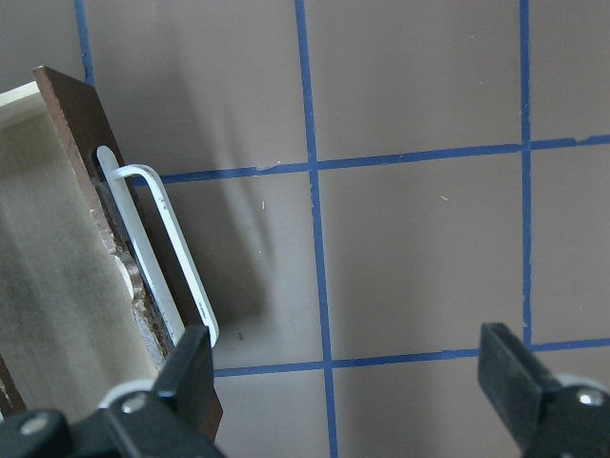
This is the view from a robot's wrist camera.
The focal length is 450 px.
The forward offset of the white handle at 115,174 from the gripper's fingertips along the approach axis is 19.3 centimetres.
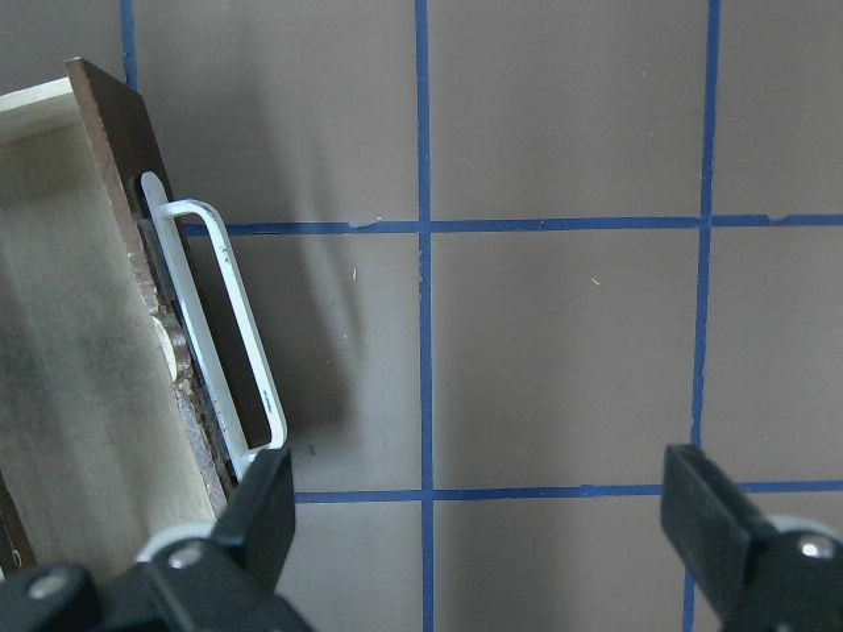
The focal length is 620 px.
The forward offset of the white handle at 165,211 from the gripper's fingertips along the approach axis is 20.7 centimetres.
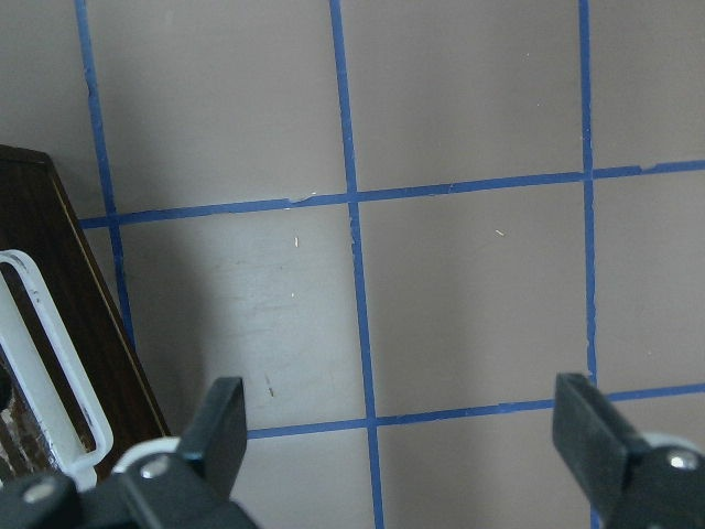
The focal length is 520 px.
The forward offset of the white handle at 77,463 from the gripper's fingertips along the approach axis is 18.2 centimetres.
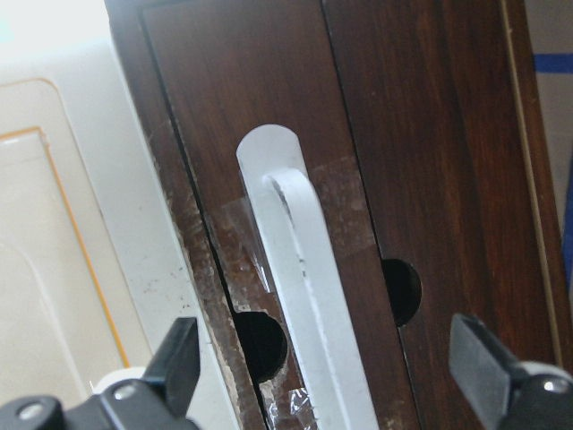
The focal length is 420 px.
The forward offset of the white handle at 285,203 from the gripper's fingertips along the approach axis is 1.4 centimetres.
